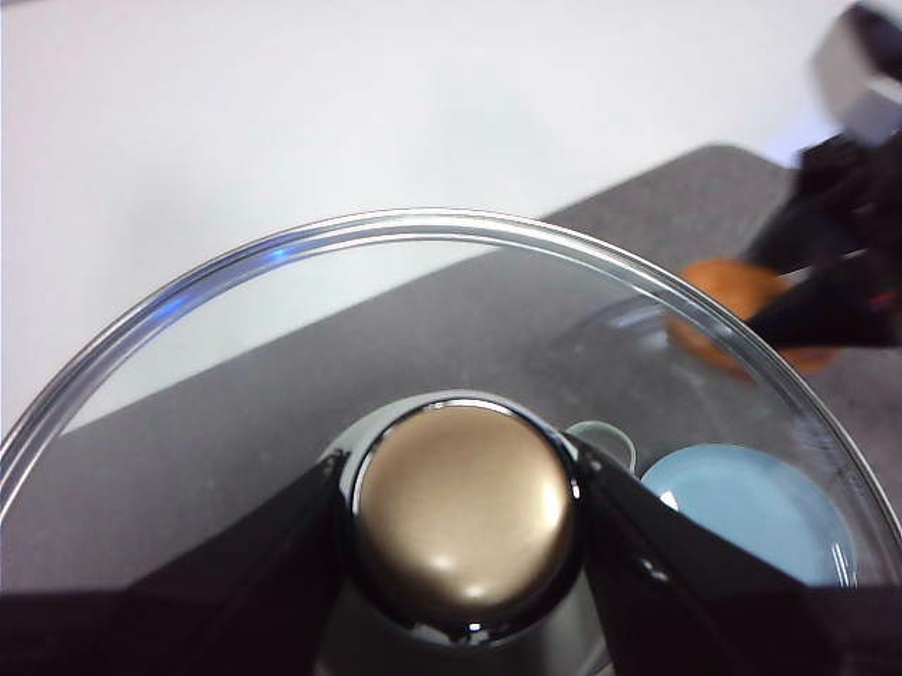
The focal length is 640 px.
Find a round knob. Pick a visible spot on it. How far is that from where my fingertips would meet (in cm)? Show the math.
Where the fingertips would meet: at (460, 468), depth ≈ 13.3 cm
Round knob: at (465, 507), depth ≈ 10.2 cm
Ahead = object depth − fingertip depth = 10.2 − 13.3 = -3.1 cm
Right of the fingertips ≈ 0.1 cm
Down from the fingertips ≈ 0.0 cm
Total distance = √(ahead² + right² + down²) = √((-3.1)² + 0.1² + 0.0²) = 3.1 cm
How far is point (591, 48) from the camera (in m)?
0.937
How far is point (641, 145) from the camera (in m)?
1.106
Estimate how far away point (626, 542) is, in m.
0.095
